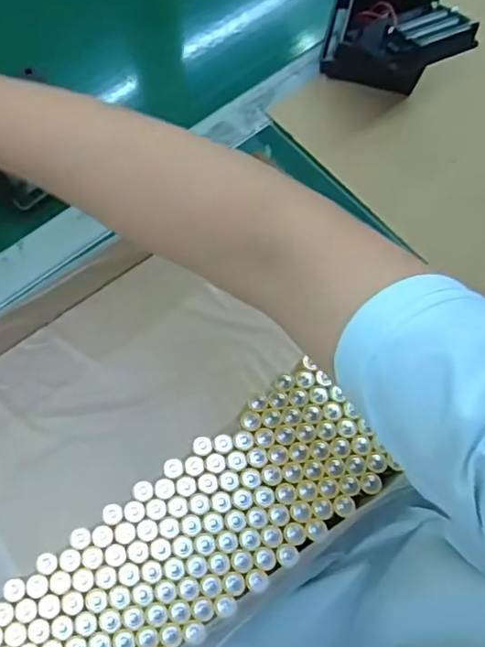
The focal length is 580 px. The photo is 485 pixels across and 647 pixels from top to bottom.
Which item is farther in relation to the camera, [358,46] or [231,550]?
[358,46]

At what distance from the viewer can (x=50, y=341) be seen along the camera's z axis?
43.7cm

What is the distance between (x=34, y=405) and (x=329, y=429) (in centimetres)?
21.4

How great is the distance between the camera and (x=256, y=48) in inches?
35.65

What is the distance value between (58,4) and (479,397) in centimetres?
77.7

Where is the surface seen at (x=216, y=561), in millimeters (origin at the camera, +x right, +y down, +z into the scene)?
(-19, 149, 355)

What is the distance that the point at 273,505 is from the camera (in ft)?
1.226

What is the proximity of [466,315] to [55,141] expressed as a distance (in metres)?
0.241

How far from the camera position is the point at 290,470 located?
1.262ft

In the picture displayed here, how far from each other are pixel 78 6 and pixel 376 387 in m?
0.758

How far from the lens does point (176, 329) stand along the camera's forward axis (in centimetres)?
44.4

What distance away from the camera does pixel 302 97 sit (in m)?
0.611

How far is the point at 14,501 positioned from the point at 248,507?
166 mm

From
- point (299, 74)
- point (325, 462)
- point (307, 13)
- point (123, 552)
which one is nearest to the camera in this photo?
point (123, 552)

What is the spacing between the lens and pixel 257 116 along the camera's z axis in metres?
0.561

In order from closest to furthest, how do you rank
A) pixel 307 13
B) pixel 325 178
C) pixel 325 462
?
pixel 325 462 < pixel 325 178 < pixel 307 13

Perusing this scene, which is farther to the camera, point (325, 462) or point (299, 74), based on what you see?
point (299, 74)

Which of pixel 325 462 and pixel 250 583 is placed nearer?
pixel 250 583

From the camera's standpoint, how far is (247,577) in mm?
355

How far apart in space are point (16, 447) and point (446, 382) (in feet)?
0.983

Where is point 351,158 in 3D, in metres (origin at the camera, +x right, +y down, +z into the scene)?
(0.125, -0.199, 0.749)

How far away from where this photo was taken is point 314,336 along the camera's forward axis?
315 mm

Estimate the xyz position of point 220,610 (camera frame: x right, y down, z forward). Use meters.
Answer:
(-0.015, 0.175, 0.344)
